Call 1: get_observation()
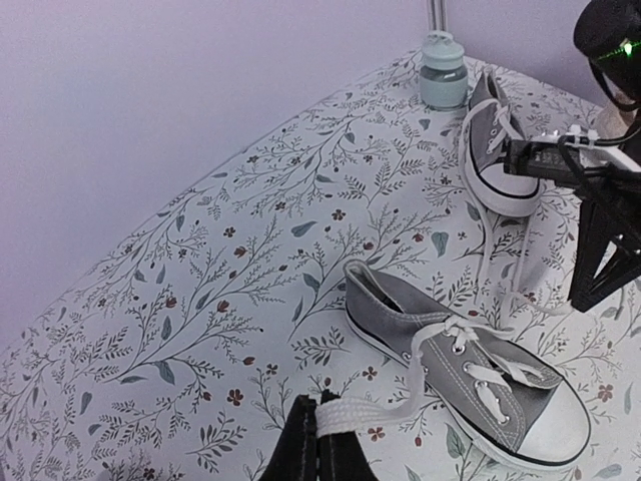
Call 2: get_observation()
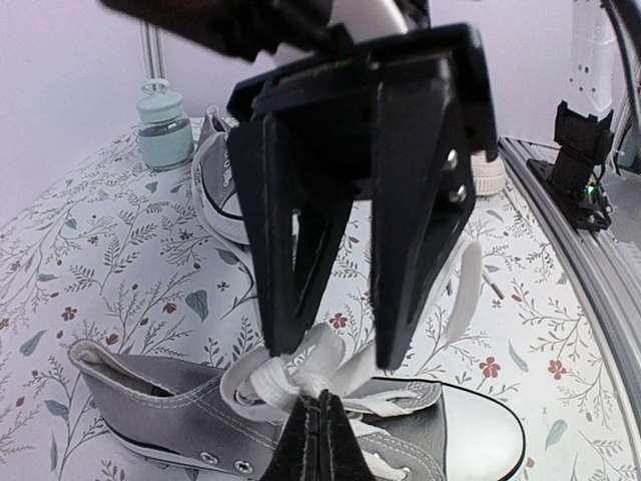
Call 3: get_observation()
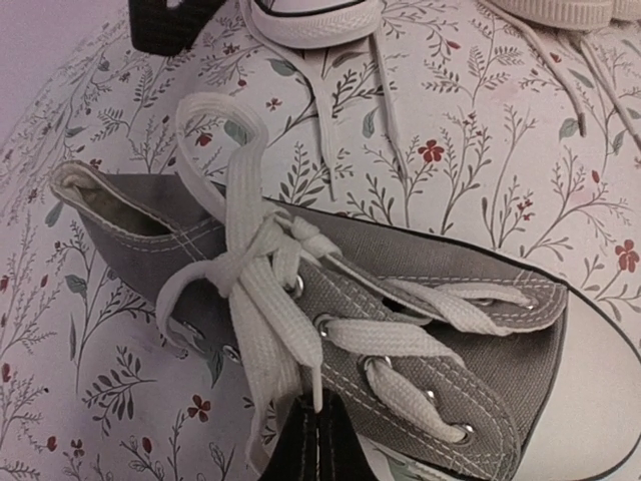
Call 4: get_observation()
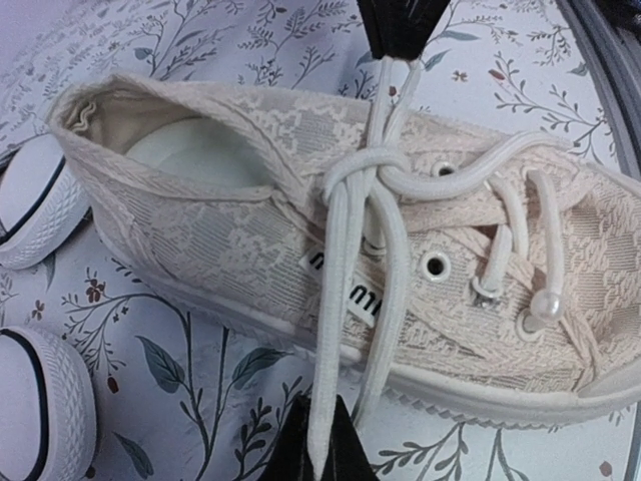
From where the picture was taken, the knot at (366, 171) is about 8.1 cm away.
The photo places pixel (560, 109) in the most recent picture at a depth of 15.8 cm.
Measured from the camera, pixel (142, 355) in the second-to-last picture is 15.3 cm away.
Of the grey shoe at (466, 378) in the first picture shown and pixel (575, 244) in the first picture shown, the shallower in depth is the grey shoe at (466, 378) in the first picture shown.
